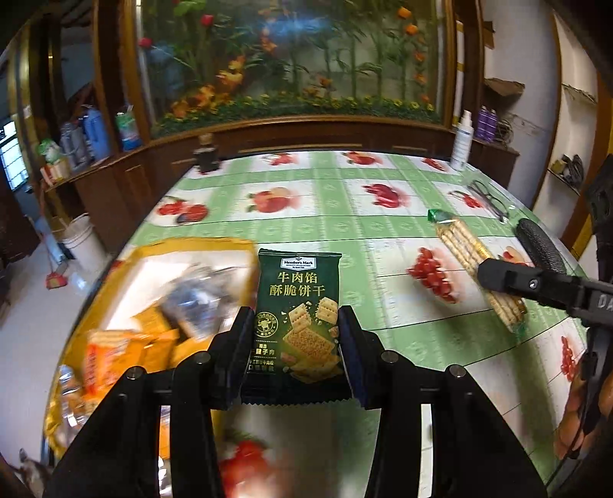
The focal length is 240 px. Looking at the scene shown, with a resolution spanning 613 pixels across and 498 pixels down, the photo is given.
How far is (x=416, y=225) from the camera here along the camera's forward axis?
33.1 cm

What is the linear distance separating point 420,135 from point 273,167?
1.081 metres

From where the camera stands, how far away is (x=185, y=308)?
182mm

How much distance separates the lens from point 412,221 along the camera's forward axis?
1.114 feet

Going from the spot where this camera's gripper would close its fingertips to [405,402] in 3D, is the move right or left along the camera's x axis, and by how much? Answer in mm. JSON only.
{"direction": "right", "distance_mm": 33}

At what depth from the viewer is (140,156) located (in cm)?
108.6

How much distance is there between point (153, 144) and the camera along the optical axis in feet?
3.498

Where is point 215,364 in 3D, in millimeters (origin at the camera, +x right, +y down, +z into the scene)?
(-28, 41, 75)

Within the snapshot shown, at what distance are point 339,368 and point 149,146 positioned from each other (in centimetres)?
144.3

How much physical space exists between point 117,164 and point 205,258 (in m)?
1.266

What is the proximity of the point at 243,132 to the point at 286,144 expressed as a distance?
23.3cm

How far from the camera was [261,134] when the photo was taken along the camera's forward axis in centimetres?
111.0

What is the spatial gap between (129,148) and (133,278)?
1284mm

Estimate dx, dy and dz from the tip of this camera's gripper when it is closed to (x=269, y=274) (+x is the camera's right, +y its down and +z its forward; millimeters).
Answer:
(-14, -21, 3)

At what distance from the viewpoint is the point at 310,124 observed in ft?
3.582

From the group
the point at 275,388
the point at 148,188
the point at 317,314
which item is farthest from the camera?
the point at 148,188

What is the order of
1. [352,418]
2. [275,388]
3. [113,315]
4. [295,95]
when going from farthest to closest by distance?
1. [295,95]
2. [113,315]
3. [352,418]
4. [275,388]

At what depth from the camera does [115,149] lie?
1.041 m

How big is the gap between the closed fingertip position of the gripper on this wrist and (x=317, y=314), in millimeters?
18

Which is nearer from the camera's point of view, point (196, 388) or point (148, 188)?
point (196, 388)

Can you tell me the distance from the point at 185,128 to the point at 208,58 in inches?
16.63

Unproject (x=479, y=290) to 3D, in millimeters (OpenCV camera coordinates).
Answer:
(233, 50, 229)

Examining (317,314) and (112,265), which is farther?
(112,265)

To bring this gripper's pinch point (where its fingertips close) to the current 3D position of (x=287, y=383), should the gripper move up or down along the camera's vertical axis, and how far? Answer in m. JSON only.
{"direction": "down", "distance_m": 0.027}

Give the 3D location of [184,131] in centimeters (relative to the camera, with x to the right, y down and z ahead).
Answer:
(-61.2, -66.0, 108.5)

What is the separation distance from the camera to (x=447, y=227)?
5.22 inches

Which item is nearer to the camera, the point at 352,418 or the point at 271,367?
the point at 271,367
